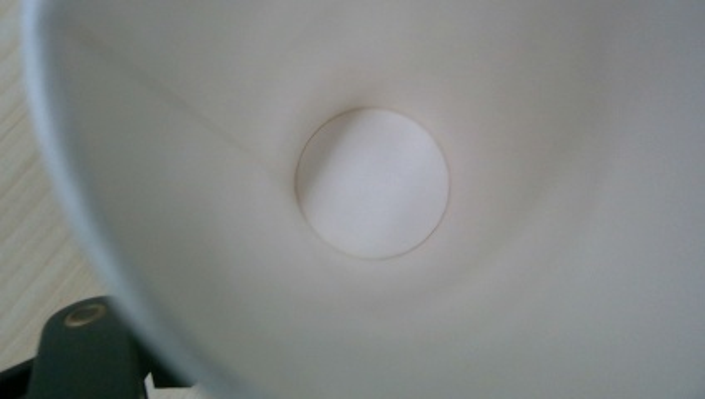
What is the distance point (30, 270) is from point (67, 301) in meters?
0.02

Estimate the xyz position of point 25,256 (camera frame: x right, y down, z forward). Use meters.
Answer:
(-0.123, 0.021, 0.134)

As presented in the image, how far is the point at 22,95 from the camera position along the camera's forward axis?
0.461ft

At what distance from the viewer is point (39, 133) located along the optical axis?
0.14 metres

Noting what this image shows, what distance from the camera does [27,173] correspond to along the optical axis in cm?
13.8

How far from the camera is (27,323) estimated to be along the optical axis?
0.432 feet

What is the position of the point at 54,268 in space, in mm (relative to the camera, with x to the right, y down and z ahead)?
(-112, 26, 134)

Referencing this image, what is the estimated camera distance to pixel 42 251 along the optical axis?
135 millimetres

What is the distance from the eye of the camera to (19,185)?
0.14 m

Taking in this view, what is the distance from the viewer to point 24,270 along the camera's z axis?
134 millimetres

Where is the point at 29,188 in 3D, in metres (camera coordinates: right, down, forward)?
(-0.124, -0.004, 0.137)

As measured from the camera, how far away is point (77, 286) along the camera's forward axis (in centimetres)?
13.4

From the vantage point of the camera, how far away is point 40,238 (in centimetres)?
13.6
